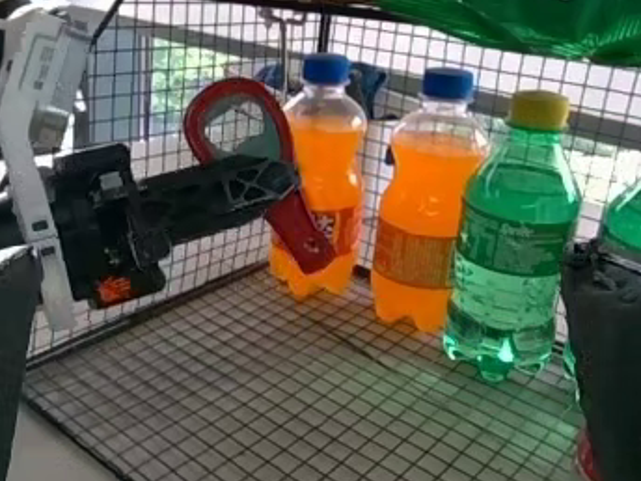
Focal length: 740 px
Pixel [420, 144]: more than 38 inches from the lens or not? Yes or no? no
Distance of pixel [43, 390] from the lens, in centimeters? 37.2 centimeters
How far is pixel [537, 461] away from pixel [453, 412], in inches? 1.8 inches
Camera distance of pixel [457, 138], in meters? 0.435 meters
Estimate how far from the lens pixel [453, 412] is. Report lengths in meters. 0.393 meters
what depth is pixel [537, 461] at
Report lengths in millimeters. 365 millimeters
